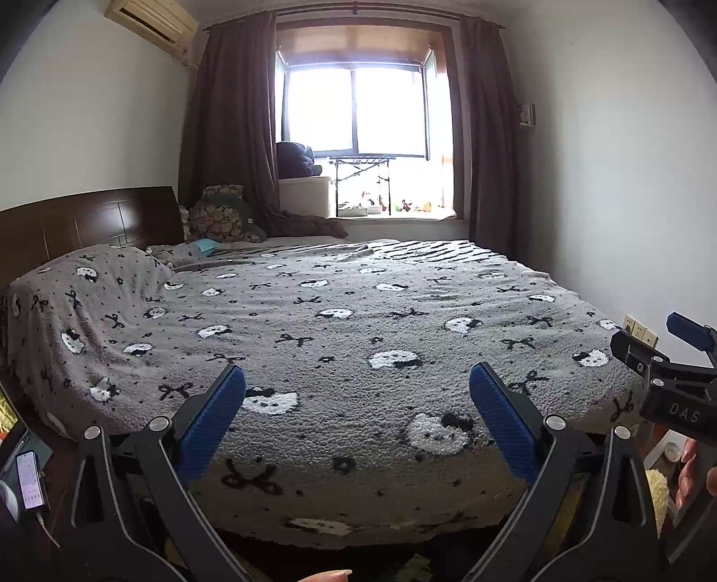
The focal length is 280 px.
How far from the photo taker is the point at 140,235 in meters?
1.170

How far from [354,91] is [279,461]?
2.905m

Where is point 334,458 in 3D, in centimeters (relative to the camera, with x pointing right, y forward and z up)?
(-3.1, 29.9, -21.3)

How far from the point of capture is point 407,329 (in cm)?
60.2

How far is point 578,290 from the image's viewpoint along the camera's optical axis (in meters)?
1.350

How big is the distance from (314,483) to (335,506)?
4.6cm

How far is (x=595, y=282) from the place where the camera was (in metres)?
1.187

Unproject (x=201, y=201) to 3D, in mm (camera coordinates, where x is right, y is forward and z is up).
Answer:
(-1108, 1648, 612)

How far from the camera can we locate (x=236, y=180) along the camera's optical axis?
1.724 metres

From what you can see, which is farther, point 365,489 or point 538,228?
point 538,228

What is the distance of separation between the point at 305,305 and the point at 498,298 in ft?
1.824

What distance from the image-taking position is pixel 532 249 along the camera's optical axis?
5.936 ft

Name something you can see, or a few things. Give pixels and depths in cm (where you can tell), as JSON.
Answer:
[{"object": "phone", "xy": [30, 480]}, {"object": "headboard", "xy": [89, 220]}, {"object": "bed", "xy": [359, 340], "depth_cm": 56.9}, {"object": "pillow", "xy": [89, 286]}, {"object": "window", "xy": [354, 113]}]

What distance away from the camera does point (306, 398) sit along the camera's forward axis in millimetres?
398

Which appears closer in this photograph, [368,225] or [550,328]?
[550,328]

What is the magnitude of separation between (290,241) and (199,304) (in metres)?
1.024

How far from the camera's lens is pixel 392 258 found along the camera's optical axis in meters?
1.243

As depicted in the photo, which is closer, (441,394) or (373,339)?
(441,394)
